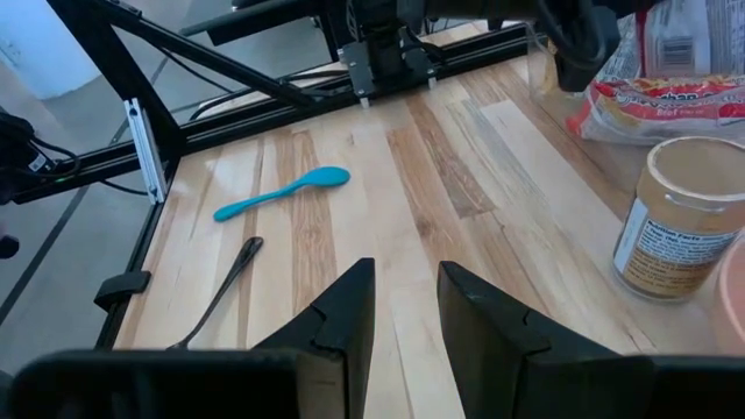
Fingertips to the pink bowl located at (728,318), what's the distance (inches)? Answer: 7.9 in
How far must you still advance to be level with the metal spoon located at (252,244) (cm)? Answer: 28.3 cm
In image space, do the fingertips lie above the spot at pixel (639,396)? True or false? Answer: true
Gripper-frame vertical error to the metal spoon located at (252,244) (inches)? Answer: down by 5.0 in
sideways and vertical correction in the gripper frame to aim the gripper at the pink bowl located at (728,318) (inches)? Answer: right by 7.0 in, down by 2.6 in
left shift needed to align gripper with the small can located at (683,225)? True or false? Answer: false
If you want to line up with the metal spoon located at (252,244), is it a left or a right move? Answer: left
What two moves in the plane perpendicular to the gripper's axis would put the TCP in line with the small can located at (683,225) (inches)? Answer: right by 6.8 in, down by 1.2 in
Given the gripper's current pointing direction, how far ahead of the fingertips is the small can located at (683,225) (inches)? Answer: 4.3 in
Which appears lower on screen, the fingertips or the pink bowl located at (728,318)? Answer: the pink bowl located at (728,318)
